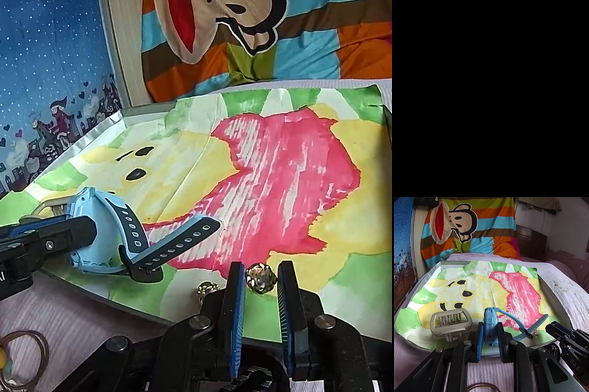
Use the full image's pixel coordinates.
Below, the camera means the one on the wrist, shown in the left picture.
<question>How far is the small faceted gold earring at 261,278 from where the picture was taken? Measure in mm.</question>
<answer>128 mm</answer>
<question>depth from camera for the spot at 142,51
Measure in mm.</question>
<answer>1232 mm</answer>
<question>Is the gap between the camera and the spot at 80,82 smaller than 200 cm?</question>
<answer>yes</answer>
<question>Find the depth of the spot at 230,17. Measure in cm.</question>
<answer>106.5 cm</answer>
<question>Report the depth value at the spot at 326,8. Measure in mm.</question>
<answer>885 mm</answer>
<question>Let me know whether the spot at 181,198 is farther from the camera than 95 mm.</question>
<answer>yes</answer>
